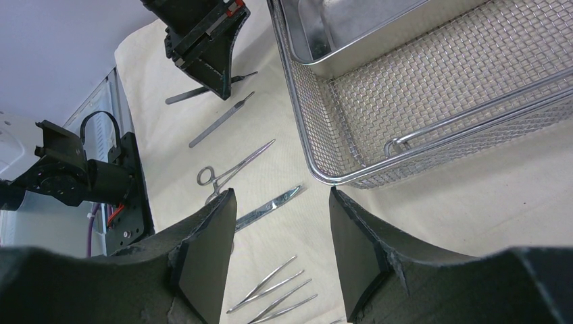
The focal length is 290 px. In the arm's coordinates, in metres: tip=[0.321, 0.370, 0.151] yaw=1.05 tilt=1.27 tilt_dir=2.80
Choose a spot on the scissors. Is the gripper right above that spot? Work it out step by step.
Scissors: at (213, 179)
Where the gripper would land: (360, 225)
Error right in the image: about -0.185 m
Error up in the image: about 0.071 m
Image right, in the arm's axes = (cos(yaw), sin(yaw)) = (cos(1.05), sin(1.05)) = (0.498, 0.867)
Image up, in the arm's axes = (-sin(yaw), cos(yaw)) = (-0.867, 0.498)
Move = error right * image right + error up * image up = -0.185 * (0.498, 0.867) + 0.071 * (-0.867, 0.498) = (-0.154, -0.125) m
New position = tip + move = (0.321, 0.370) + (-0.154, -0.125) = (0.167, 0.245) m
Length of the move = sqrt((-0.154)^2 + (-0.125)^2) = 0.198 m
Lined up (within 0.02 m)? 0.198 >= 0.02, so no
